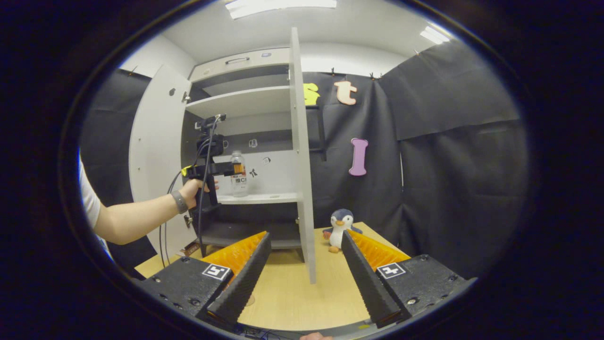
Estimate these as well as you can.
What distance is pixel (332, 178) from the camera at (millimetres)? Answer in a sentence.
Measured from the camera, pixel (332, 178) is 1004 mm away.
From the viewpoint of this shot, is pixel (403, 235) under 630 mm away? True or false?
False
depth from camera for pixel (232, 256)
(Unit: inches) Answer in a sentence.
The range from the camera to pixel (232, 256) is 3.6 in.
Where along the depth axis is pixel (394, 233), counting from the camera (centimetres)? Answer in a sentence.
Pixel (394, 233) lies at roughly 104.8 cm from the camera.
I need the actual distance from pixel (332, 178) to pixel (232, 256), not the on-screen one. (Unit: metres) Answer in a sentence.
The estimated distance from pixel (232, 256) to pixel (332, 178) is 0.949 m.
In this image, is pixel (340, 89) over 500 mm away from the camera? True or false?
True
